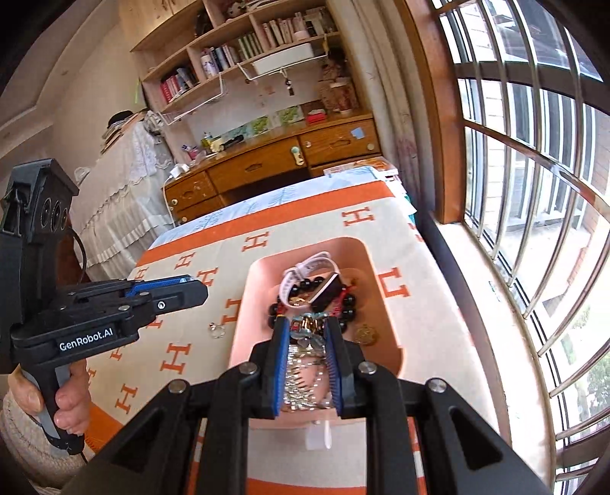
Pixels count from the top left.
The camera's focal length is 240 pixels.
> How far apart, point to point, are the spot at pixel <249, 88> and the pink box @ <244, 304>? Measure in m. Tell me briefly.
The 3D distance between the spot at pixel <249, 88> and the pink box @ <244, 304> comes to 1.519 m.
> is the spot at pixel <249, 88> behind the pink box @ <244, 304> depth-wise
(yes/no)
Yes
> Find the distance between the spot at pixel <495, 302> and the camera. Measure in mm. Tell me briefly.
The spot at pixel <495, 302> is at a depth of 486 mm.
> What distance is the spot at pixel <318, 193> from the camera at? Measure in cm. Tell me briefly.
The distance between the lens and the spot at pixel <318, 193> is 46.3 cm.
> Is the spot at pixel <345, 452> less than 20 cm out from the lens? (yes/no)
Yes
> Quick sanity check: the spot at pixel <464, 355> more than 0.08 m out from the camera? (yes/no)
Yes
